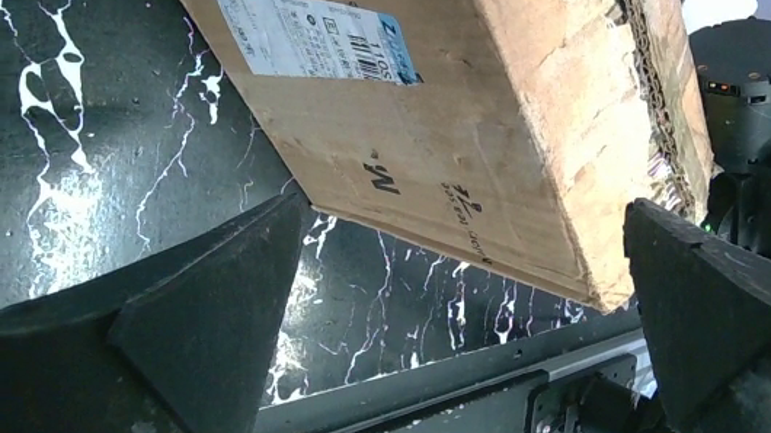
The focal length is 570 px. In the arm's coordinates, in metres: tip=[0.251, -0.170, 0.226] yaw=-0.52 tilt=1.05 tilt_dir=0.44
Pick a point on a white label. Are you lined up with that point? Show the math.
White label: pixel (288, 34)
Spot straight below the gripper: (173, 146)
Error right in the image ~ 0.014 m
Error up in the image ~ 0.053 m
Image right, in the arm's axes = (cos(yaw), sin(yaw)) = (cos(-0.52), sin(-0.52)) = (0.868, -0.497)
Image up, in the arm's axes = (-sin(yaw), cos(yaw)) = (0.497, 0.868)
Move = error right * image right + error up * image up = 0.014 * (0.868, -0.497) + 0.053 * (0.497, 0.868) = (0.038, 0.039) m
Target = tip + move = (0.251, -0.170) + (0.038, 0.039) = (0.289, -0.131) m
Length of the move = sqrt(0.038**2 + 0.039**2) = 0.054 m
Lined up (within 0.02 m)? 0.054 >= 0.02, so no
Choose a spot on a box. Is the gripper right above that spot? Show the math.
Box: pixel (447, 31)
Spot straight below the gripper: (173, 146)
Error right in the image ~ 0.014 m
Error up in the image ~ 0.048 m
Image right, in the arm's axes = (cos(yaw), sin(yaw)) = (cos(-0.52), sin(-0.52)) = (0.868, -0.497)
Image up, in the arm's axes = (-sin(yaw), cos(yaw)) = (0.497, 0.868)
Move = error right * image right + error up * image up = 0.014 * (0.868, -0.497) + 0.048 * (0.497, 0.868) = (0.036, 0.035) m
Target = tip + move = (0.251, -0.170) + (0.036, 0.035) = (0.287, -0.135) m
Length of the move = sqrt(0.036**2 + 0.035**2) = 0.050 m
Lined up (within 0.02 m)? 0.050 >= 0.02, so no
